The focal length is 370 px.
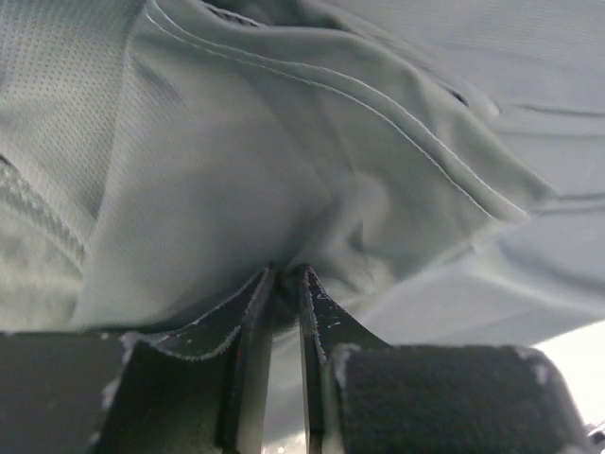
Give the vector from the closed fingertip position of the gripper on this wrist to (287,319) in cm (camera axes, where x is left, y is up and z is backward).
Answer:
(0.0, -2.1, -1.1)

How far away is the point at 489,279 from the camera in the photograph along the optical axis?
215 mm

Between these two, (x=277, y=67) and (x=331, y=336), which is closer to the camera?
(x=331, y=336)

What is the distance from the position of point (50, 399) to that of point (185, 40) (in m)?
0.101

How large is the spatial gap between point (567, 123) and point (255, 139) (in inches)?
6.47

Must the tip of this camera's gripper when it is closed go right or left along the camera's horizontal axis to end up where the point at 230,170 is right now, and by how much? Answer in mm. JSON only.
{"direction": "left", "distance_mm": 18}

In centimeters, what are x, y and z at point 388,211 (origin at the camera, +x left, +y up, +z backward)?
(-3.7, 0.8, -15.6)

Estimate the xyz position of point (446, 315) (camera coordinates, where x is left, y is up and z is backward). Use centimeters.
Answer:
(-8.6, -5.1, -21.7)

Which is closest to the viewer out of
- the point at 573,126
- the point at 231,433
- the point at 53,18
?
the point at 231,433

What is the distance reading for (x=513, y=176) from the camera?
0.165 m

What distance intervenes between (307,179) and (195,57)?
56 mm

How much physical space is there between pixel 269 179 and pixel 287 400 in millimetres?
119

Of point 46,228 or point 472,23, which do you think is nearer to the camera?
point 46,228

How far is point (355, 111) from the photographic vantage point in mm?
134

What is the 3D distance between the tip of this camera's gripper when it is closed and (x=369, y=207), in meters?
0.043

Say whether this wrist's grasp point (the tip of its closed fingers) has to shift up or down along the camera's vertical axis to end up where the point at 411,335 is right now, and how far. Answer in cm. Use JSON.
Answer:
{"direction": "down", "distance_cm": 4.3}

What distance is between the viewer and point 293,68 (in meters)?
0.120

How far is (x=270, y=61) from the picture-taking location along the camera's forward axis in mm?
116

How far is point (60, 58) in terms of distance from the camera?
0.095m

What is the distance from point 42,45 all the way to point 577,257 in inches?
11.88

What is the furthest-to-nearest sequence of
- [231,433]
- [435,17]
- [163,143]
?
[435,17] → [163,143] → [231,433]

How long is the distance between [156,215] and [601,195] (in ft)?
0.842

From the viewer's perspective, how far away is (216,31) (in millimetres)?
105

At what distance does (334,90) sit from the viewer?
0.128 m

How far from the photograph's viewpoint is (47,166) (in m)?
0.104

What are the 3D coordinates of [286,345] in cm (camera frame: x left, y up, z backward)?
(0.7, -5.3, -17.0)

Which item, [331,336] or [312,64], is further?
[312,64]
